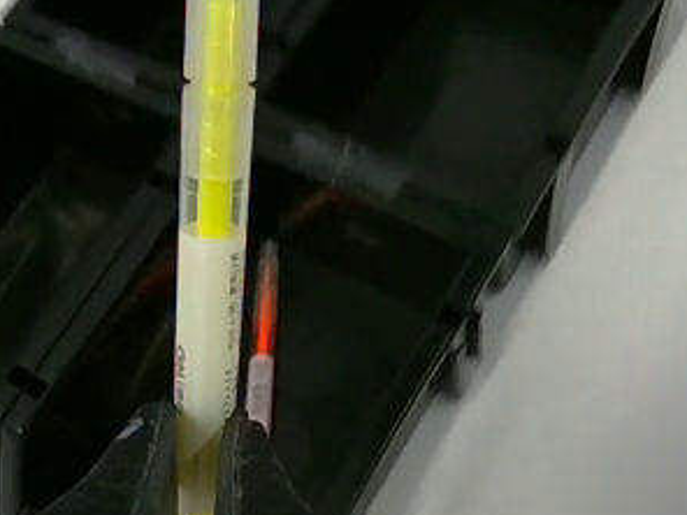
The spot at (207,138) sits 13.6 centimetres from the camera.
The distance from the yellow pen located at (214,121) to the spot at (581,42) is 33.1 centimetres.
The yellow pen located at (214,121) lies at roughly 13.5 centimetres from the camera.
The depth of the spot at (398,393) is 29.2 centimetres.
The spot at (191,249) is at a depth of 14.2 centimetres.
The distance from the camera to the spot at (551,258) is 38.8 centimetres.
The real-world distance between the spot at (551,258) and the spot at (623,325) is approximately 4.0 centimetres.
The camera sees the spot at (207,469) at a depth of 13.2 centimetres.
